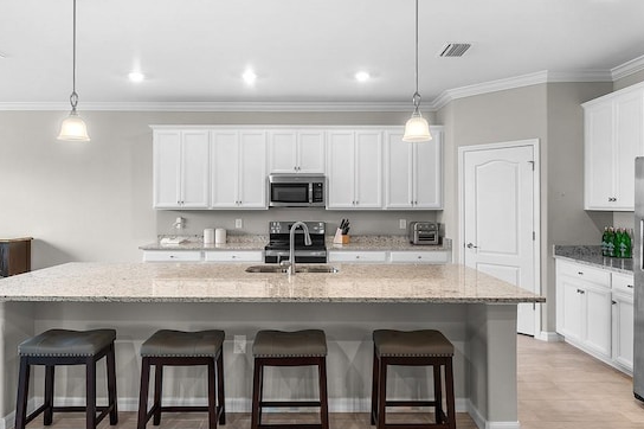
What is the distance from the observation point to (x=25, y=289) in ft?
8.03

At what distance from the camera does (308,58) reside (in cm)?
405

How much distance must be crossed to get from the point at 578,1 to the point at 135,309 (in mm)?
3429

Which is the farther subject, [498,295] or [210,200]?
[210,200]

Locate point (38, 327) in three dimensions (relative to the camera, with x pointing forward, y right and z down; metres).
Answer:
(2.87, -1.78, 0.71)

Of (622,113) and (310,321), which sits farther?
(622,113)

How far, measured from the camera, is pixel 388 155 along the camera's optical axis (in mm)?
5491

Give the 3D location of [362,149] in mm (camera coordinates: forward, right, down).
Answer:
(5489, 481, -765)

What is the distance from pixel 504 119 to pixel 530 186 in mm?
748

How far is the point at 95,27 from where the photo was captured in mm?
3328

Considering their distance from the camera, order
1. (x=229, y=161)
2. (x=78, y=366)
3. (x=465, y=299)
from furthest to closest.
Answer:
1. (x=229, y=161)
2. (x=78, y=366)
3. (x=465, y=299)

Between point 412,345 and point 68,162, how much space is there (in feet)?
16.5

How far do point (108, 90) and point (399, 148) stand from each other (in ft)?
11.1

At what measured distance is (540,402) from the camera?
3180 mm

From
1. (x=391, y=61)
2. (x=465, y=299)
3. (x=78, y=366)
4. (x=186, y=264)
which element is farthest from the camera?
(x=391, y=61)

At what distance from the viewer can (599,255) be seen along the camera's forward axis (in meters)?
4.47

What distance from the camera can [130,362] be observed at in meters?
2.90

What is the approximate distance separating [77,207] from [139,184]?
32.3 inches

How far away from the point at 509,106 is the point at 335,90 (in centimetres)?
182

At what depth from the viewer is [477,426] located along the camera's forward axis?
2761 mm

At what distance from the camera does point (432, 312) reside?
2927 mm

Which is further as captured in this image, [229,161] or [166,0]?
[229,161]

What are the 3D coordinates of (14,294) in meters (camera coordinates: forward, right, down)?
(2.34, -1.58, 0.41)
